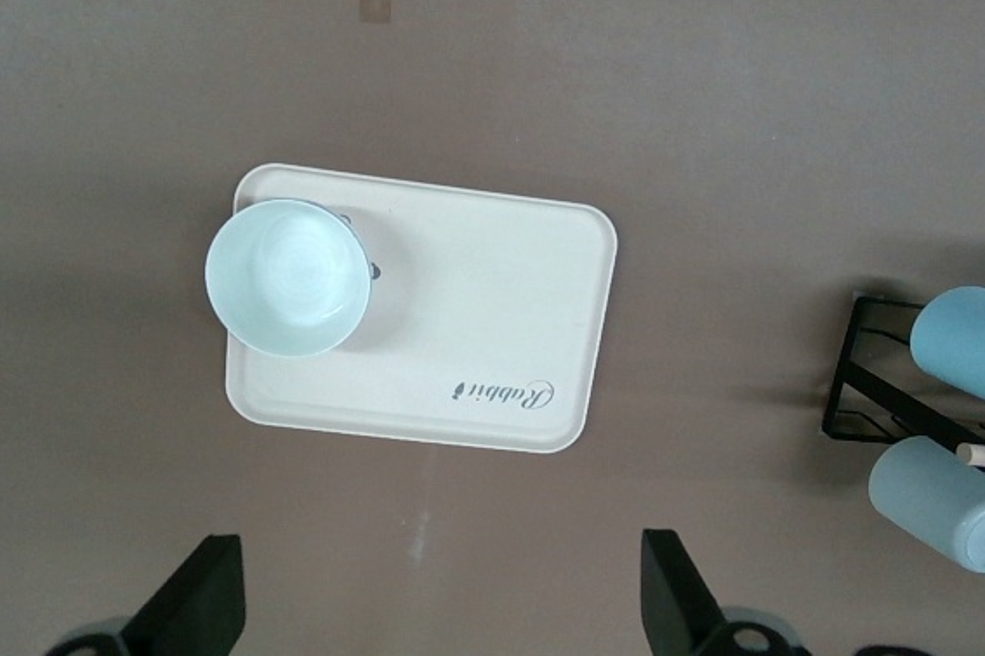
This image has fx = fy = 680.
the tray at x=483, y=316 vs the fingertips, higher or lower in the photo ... higher
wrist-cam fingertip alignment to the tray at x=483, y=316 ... 0.6cm right and 0.5cm up
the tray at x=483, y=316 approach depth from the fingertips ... 40.4cm
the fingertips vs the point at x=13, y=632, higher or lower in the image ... higher
